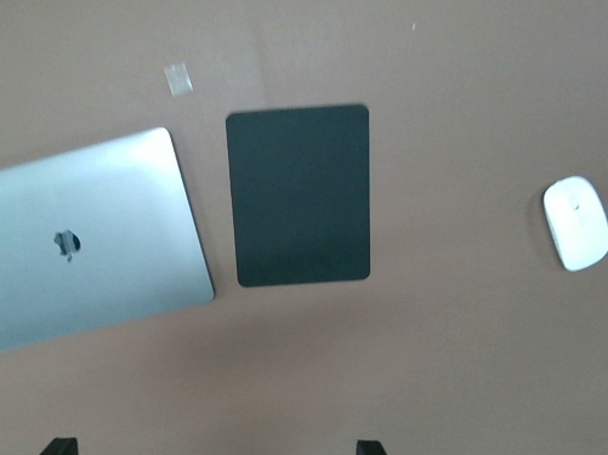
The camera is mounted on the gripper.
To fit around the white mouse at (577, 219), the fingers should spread 2.5 in.
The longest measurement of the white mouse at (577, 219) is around 4.3 in.
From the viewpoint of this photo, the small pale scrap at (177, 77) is 20.6 in away.
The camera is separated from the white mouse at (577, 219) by 21.6 in.
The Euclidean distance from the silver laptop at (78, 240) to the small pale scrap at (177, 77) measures 8.7 in.
